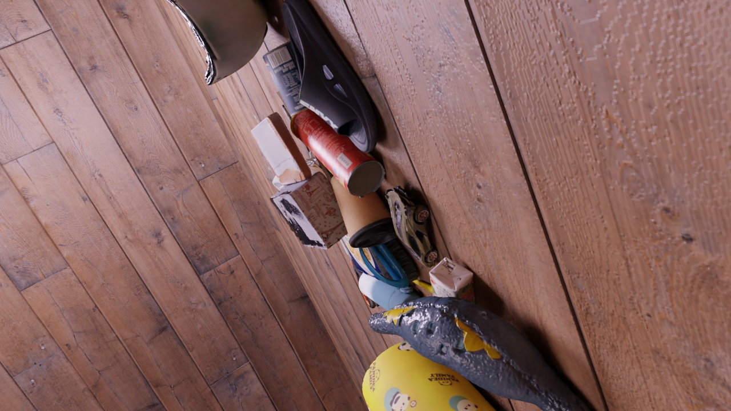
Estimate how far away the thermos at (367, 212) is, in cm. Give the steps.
Edges: (334, 176), (357, 248)
Real span parallel to the image plane ≈ 13.0 cm
Apparent span = sqrt((357 - 334)^2 + (248 - 176)^2) = 76 px
Focal length ≈ 520 px
Depth = focal length * real span / apparent span = 520 * 13.0 / 76 = 88.9 cm
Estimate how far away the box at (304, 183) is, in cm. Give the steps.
Edges: (256, 124), (336, 243)
Real span parallel to the image plane ≈ 27.5 cm
Apparent span = sqrt((336 - 256)^2 + (243 - 124)^2) = 143 px
Depth = focal length * real span / apparent span = 520 * 27.5 / 143 = 100.0 cm
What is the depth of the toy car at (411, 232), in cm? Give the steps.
Edges: (402, 189), (426, 267)
Real span parallel to the image plane ≈ 12.5 cm
Apparent span = sqrt((426 - 402)^2 + (267 - 189)^2) = 82 px
Depth = focal length * real span / apparent span = 520 * 12.5 / 82 = 79.3 cm
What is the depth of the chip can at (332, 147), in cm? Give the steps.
Edges: (299, 111), (377, 189)
Real span parallel to the image plane ≈ 18.9 cm
Apparent span = sqrt((377 - 299)^2 + (189 - 111)^2) = 110 px
Depth = focal length * real span / apparent span = 520 * 18.9 / 110 = 89.3 cm
